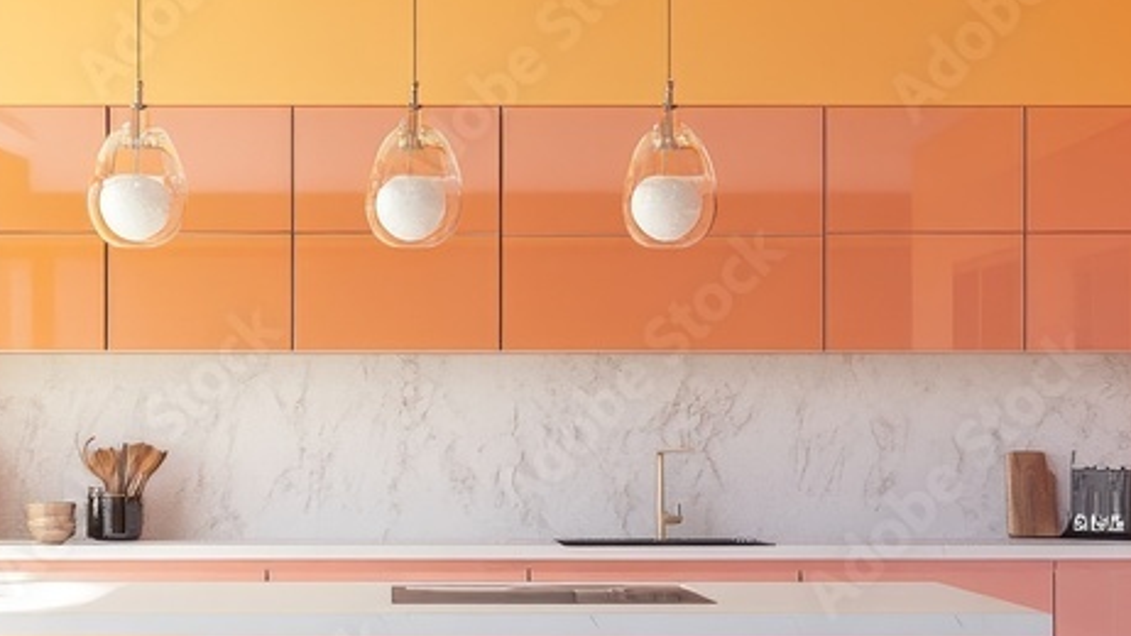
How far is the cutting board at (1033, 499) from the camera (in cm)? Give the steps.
Edges: (1032, 449), (1033, 539)
True size ≈ 28.4 cm
Size in the image = √((1033 - 1032)² + (539 - 449)²) = 90 px
Focal length ≈ 1790 px
Depth = focal length × true size / size in the image = 1790 × 28.4 / 90 = 564.8 cm
